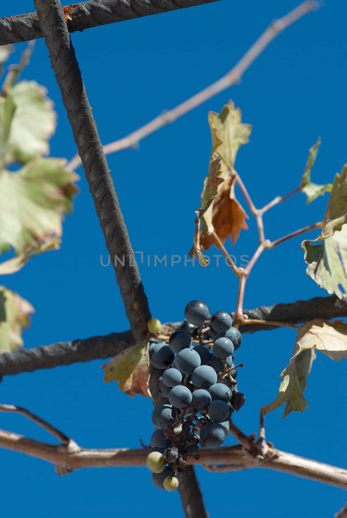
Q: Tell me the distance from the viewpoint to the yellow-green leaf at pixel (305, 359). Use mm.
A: 518 mm
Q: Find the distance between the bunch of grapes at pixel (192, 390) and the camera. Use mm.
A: 474 mm
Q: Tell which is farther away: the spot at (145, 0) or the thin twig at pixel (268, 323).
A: the thin twig at pixel (268, 323)
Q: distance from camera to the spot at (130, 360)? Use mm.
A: 524 mm
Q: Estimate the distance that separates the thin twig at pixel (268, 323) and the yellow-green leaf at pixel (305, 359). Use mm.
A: 38 mm
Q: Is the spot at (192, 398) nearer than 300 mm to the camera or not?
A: no
